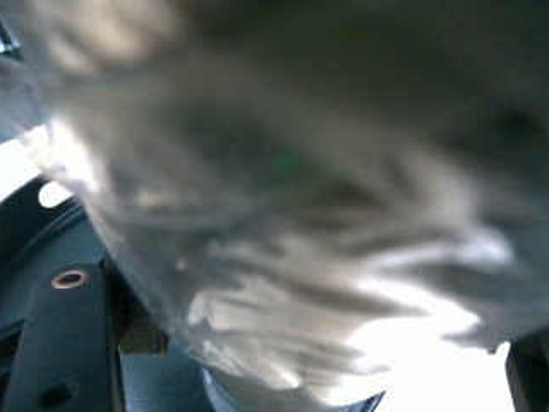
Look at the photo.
**Question:** Determine whether point column 172, row 380 is located at a distance greater than 0.38 m from the camera. Yes or no?
**Answer:** No.

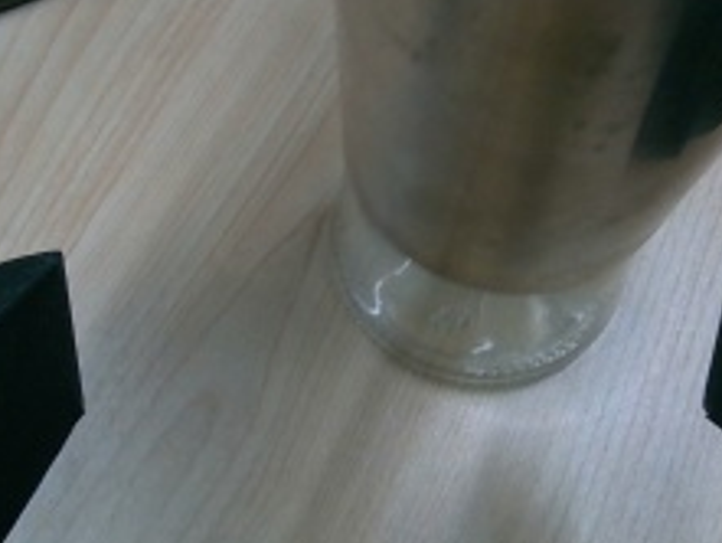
**Question:** Determine whether point column 24, row 531 is located at a distance greater than 0.07 m from the camera. Yes or no?
**Answer:** Yes.

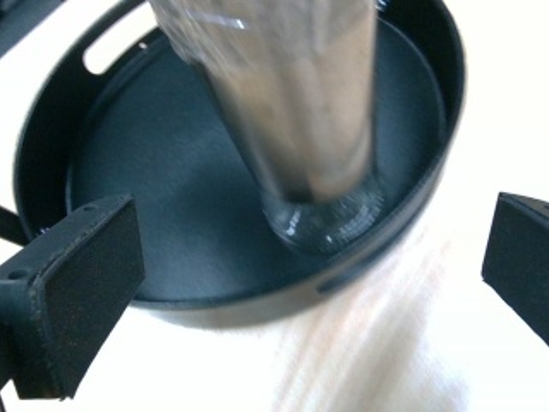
**Question:** Determine whether point column 518, row 175 is located at a distance greater than 0.33 m from the camera. Yes or no?
**Answer:** No.

